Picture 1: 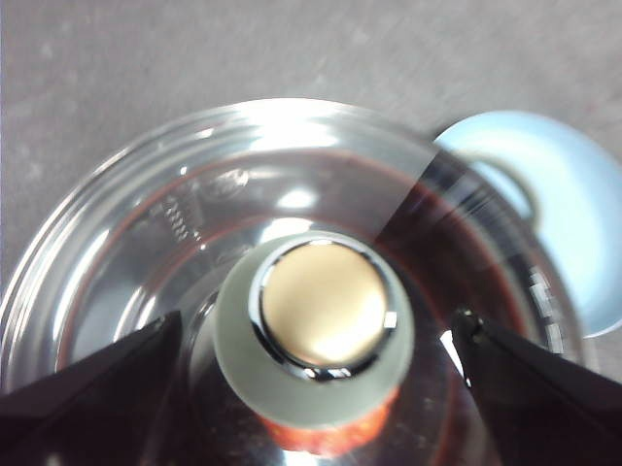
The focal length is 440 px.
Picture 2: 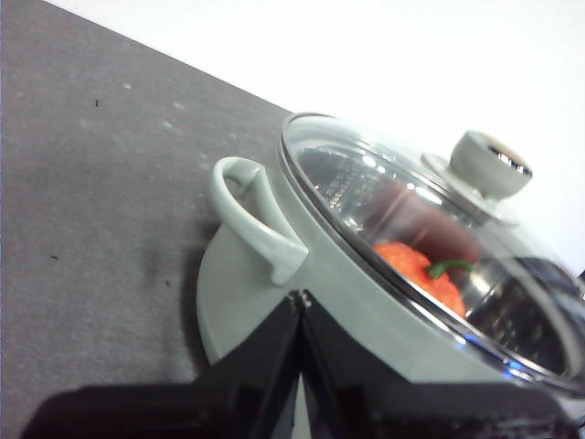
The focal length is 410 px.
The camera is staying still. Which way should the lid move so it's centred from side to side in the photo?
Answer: left
